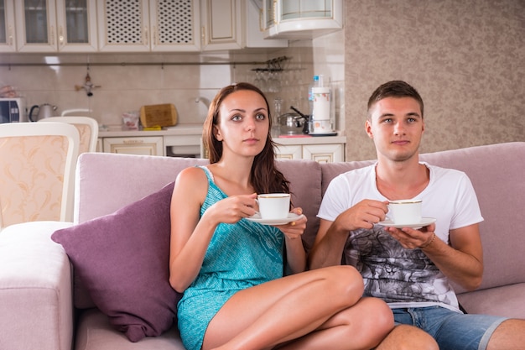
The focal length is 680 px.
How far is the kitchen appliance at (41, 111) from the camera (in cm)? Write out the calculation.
Edge pixels: (28, 113), (57, 108)
Actual size ≈ 24.6 cm
Apparent size = √((57 - 28)² + (113 - 108)²) = 29 px
Depth = focal length × actual size / apparent size = 680 × 24.6 / 29 = 576.8 cm
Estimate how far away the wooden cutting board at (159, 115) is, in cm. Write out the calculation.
Edge pixels: (139, 117), (177, 114)
Actual size ≈ 32.8 cm
Apparent size = √((177 - 139)² + (117 - 114)²) = 38 px
Depth = focal length × actual size / apparent size = 680 × 32.8 / 38 = 586.9 cm
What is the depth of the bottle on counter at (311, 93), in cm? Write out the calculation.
Edge pixels: (318, 75), (309, 115)
Actual size ≈ 28.0 cm
Apparent size = √((318 - 309)² + (115 - 75)²) = 41 px
Depth = focal length × actual size / apparent size = 680 × 28.0 / 41 = 464.4 cm
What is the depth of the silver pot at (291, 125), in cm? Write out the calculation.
Edge pixels: (278, 122), (306, 122)
Actual size ≈ 19.5 cm
Apparent size = 306 - 278 = 28 px
Depth = focal length × actual size / apparent size = 680 × 19.5 / 28 = 473.6 cm
